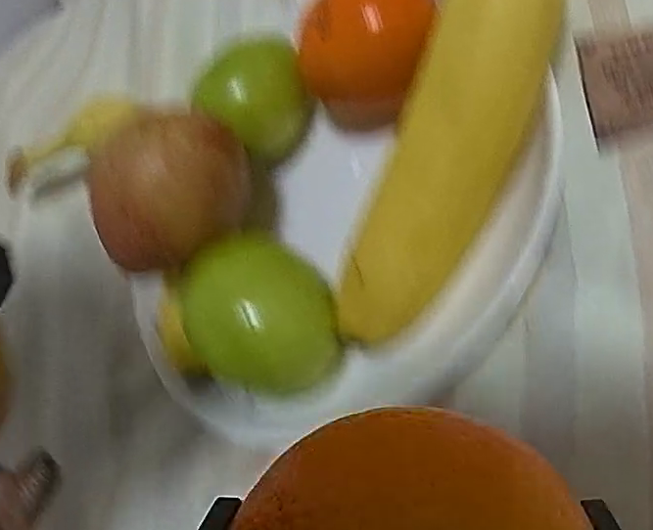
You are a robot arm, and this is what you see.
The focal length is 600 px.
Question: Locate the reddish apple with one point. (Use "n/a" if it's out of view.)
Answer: (168, 189)

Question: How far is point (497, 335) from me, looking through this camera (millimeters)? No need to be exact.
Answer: 178 millimetres

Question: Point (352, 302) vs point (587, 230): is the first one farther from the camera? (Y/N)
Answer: Y

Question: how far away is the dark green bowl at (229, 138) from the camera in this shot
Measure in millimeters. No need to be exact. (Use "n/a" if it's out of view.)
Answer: n/a

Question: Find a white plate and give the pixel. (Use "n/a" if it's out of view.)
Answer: (511, 267)

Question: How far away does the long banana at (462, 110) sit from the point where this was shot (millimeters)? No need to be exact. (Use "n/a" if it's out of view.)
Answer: 179 millimetres

